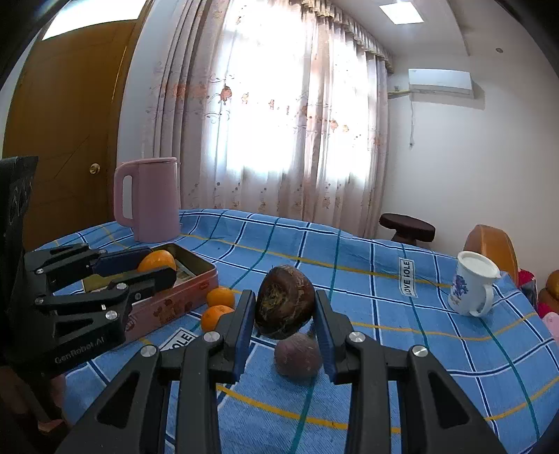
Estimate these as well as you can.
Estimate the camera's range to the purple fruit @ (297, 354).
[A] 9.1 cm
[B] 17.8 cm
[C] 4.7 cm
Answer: [B] 17.8 cm
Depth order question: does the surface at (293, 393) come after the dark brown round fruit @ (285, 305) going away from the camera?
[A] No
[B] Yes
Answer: [B] Yes
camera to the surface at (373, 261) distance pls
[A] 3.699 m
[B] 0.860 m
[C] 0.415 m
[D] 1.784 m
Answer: [C] 0.415 m
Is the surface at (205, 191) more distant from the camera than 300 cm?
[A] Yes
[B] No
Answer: [B] No
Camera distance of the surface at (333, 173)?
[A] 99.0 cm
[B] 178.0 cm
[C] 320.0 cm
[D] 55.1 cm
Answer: [B] 178.0 cm
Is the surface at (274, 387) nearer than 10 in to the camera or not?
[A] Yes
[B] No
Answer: [A] Yes
